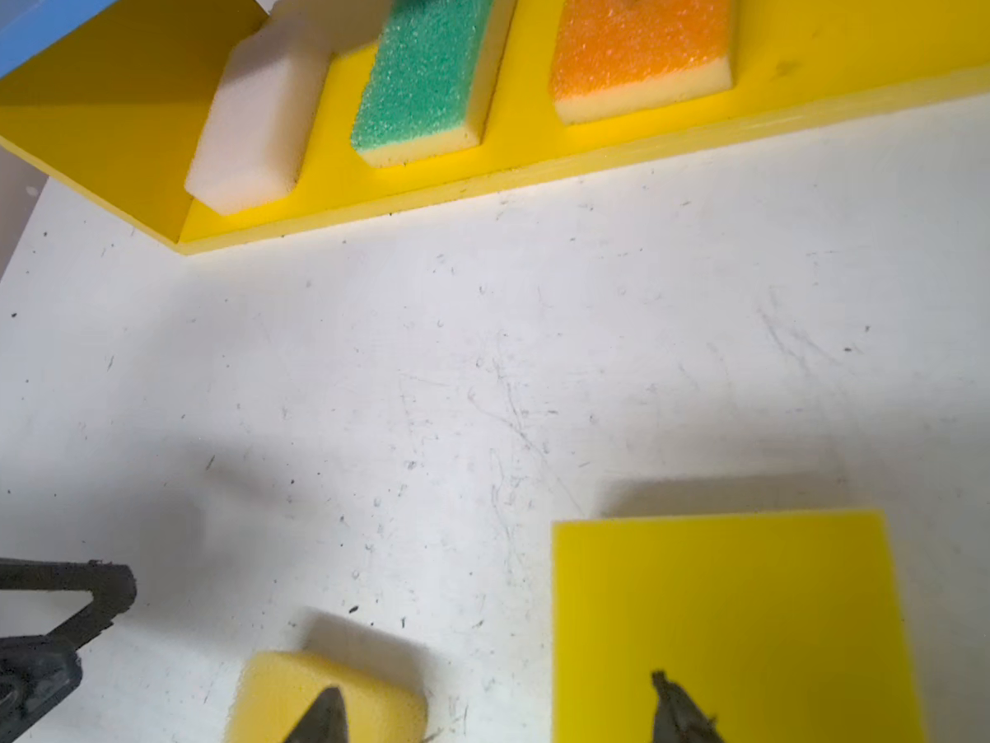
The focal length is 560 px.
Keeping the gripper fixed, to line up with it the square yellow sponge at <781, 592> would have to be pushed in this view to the left.
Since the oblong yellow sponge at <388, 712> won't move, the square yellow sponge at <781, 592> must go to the left in the image to meet it.
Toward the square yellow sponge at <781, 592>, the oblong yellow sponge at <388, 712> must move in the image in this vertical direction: up.
